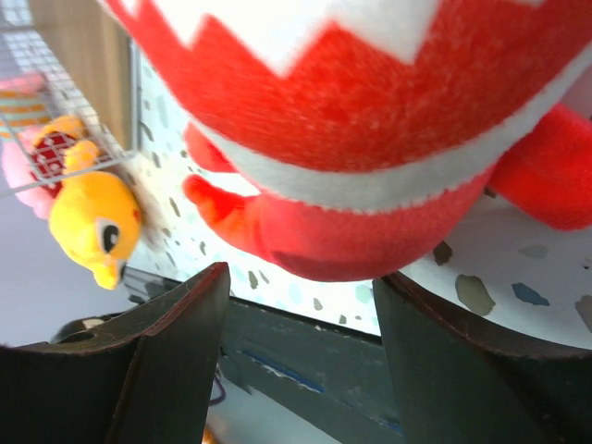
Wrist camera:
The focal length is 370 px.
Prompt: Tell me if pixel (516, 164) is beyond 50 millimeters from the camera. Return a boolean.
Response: True

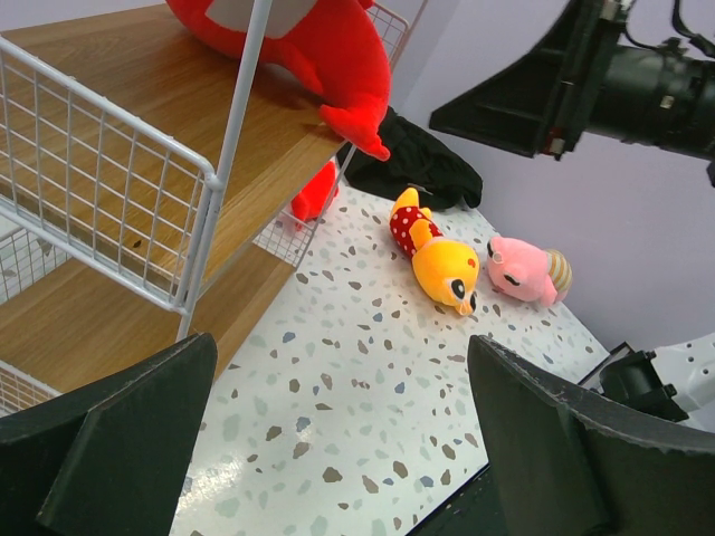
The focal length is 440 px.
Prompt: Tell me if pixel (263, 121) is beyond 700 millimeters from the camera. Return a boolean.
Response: False

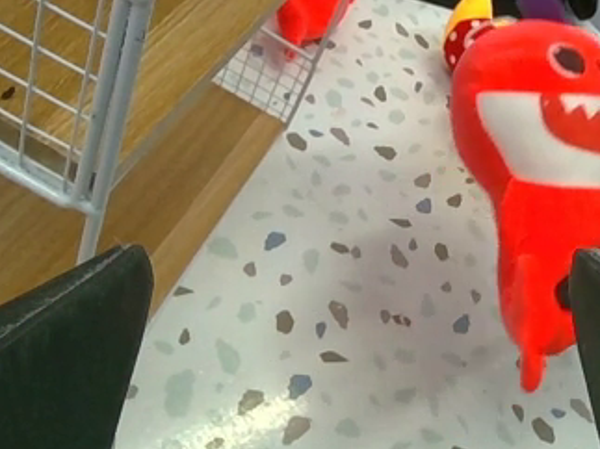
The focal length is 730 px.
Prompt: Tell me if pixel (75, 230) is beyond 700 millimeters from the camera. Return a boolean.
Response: False

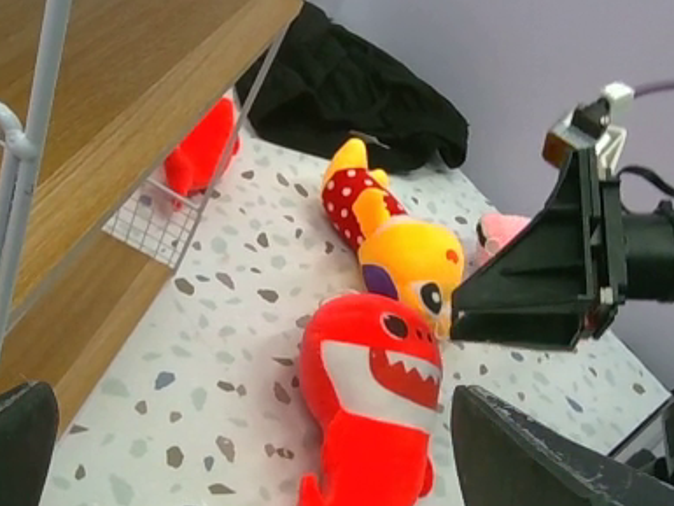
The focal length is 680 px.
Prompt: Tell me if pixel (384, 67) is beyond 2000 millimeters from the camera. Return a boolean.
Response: False

